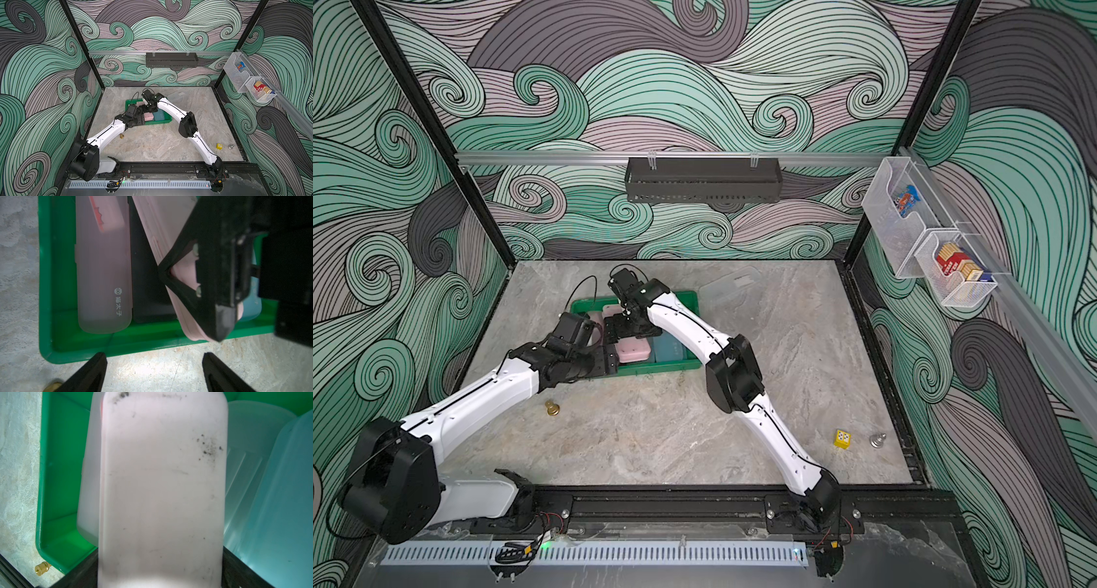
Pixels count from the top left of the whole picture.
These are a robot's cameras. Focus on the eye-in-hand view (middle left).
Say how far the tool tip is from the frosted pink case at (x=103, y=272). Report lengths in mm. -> 127 mm from the fingertips.
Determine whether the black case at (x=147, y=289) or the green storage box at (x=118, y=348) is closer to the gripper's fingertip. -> The green storage box is the nearer one.
